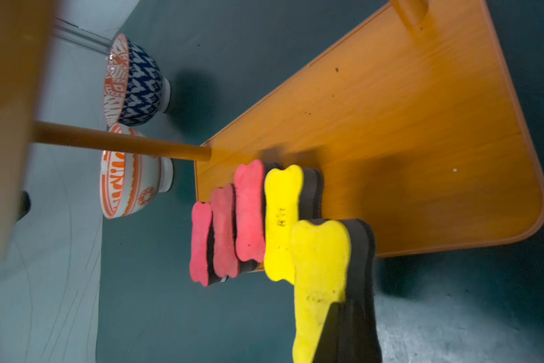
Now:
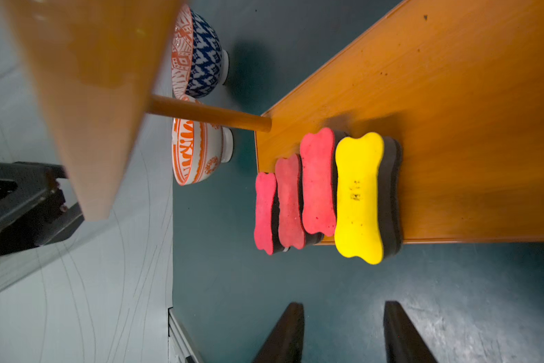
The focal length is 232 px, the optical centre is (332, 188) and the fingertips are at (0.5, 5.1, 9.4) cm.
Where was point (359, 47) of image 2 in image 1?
[287, 89]
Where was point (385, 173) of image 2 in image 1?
[307, 200]
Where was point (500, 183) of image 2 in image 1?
[391, 207]
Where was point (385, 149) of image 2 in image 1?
[305, 180]
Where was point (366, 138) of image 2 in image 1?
[289, 170]
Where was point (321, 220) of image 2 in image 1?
[252, 247]
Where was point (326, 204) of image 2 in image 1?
[257, 231]
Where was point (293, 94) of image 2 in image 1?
[231, 126]
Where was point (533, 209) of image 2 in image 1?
[415, 226]
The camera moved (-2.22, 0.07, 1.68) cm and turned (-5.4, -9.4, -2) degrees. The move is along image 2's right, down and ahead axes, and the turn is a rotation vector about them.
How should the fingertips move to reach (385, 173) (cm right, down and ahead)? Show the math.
Same point in image 1: (307, 200)
Lens distortion: small
Without the rotation = (307, 200) rotated by (5.4, 9.4, 2) degrees = (345, 178)
Parallax in x = 345 - 385 = -40 px
Pixels from centre = 345 - 332 = 13 px
Depth = (focal length * move right - pixels from centre * move ahead) / parallax = (232 * (-2.22) - 13 * 1.68) / (-40) = (-515.04 - 21.84) / (-40) = -536.88 / (-40) = 13.4 cm
Right of the camera = (x - centre x) * depth / focal length = (385 - 332) * 13.4 / 232 = 3.1 cm
Down from the camera = (y - centre y) * depth / focal length = (173 - 188) * 13.4 / 232 = -0.9 cm
From the fingertips = (right, down, depth) - fingertips = (3.1, -0.9, 13.4) - (0.5, 5.1, 9.4) = (2.6, -6.0, 4.0) cm
Between the fingers? no
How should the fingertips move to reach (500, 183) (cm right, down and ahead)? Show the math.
Same point in image 1: (391, 207)
Lens distortion: small
Without the rotation = (391, 207) rotated by (5.4, 9.4, 2) degrees = (433, 188)
Parallax in x = 433 - 500 = -67 px
Pixels from centre = 433 - 332 = 101 px
Depth = (focal length * move right - pixels from centre * move ahead) / parallax = (232 * (-2.22) - 101 * 1.68) / (-67) = (-515.04 - 169.68) / (-67) = -684.72 / (-67) = 10.2 cm
Right of the camera = (x - centre x) * depth / focal length = (500 - 332) * 10.2 / 232 = 7.4 cm
Down from the camera = (y - centre y) * depth / focal length = (183 - 188) * 10.2 / 232 = -0.2 cm
From the fingertips = (right, down, depth) - fingertips = (7.4, -0.2, 10.2) - (0.5, 5.1, 9.4) = (6.9, -5.3, 0.8) cm
Between the fingers? no
